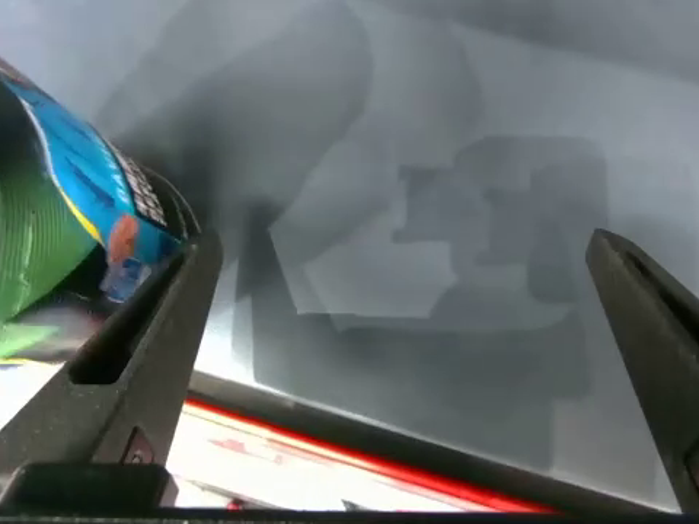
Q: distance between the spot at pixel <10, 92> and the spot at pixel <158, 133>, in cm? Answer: ~7.9 centimeters.
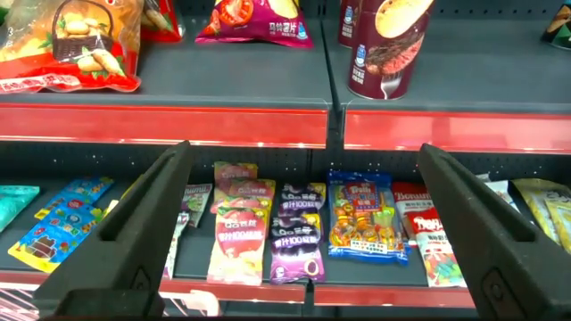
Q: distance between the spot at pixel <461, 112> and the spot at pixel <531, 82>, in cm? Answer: ~12.5 centimeters.
